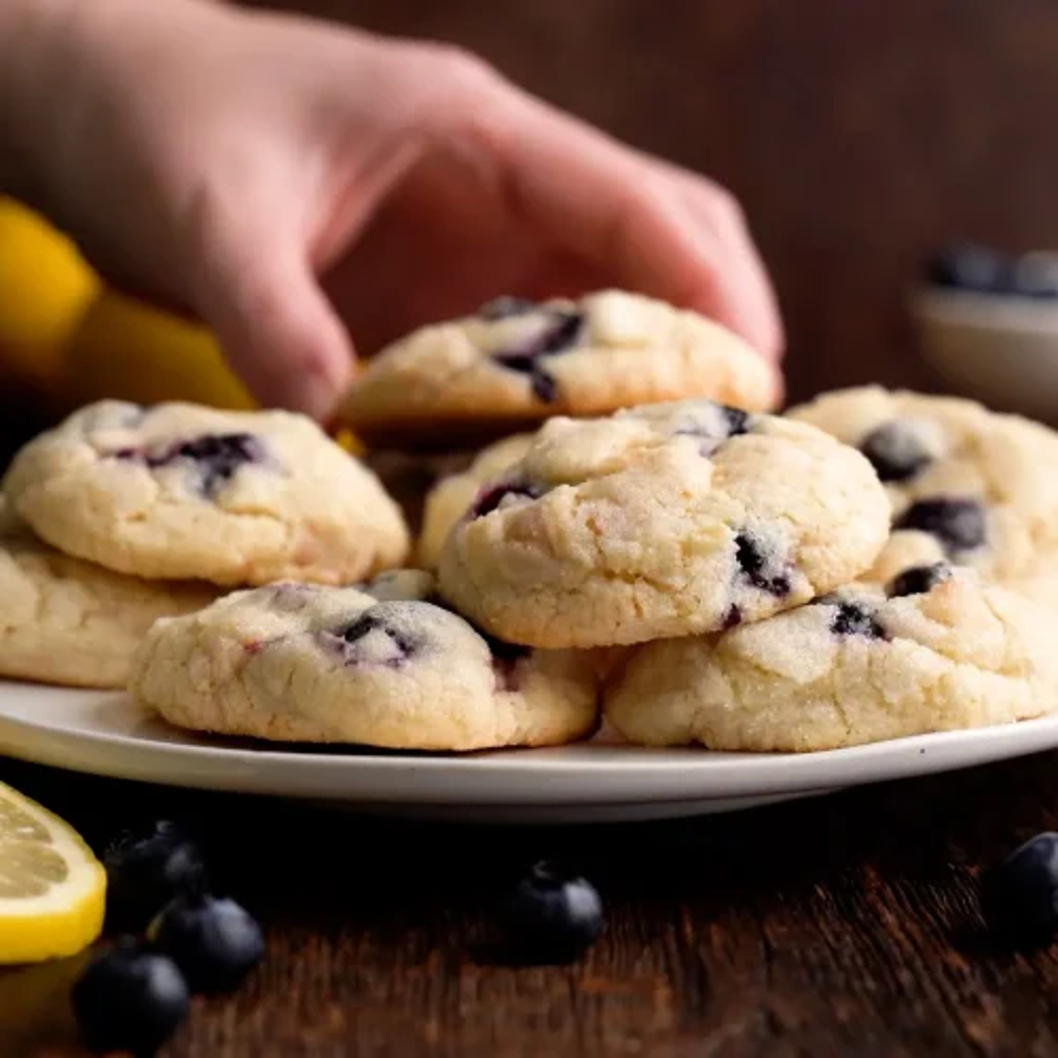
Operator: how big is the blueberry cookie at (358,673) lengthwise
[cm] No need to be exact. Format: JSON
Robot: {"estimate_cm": 6}
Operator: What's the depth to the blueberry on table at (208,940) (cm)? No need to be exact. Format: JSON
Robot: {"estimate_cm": 31}
